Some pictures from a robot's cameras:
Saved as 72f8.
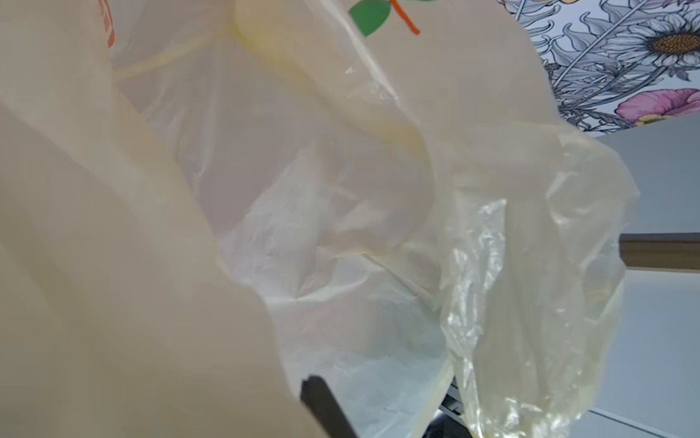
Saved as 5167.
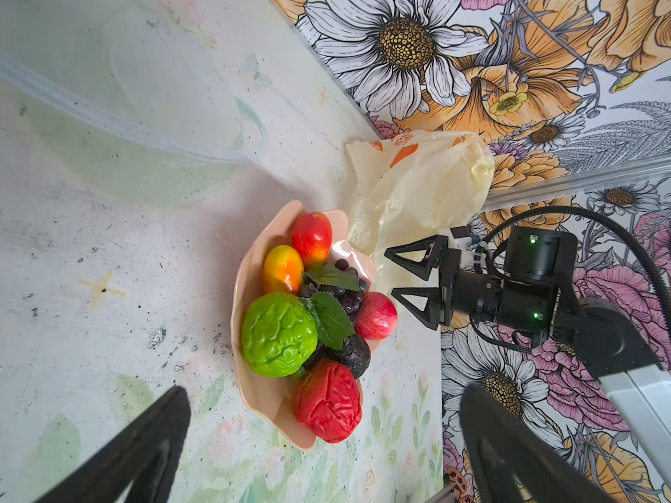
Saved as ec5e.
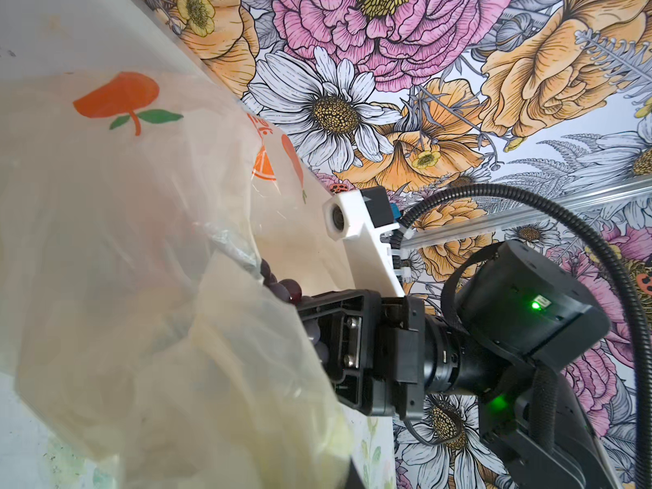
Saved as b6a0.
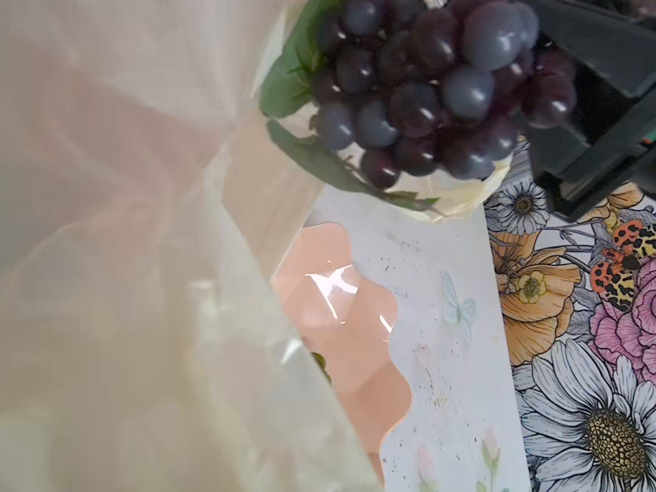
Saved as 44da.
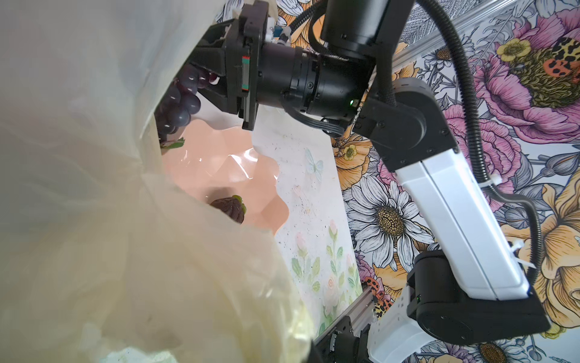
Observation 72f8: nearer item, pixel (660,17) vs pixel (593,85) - Pixel (660,17).
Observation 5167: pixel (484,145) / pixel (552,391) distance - 22.8 in.
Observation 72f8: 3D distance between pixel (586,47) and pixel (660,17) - 3.1 in.
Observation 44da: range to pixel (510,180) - 22.1 in.
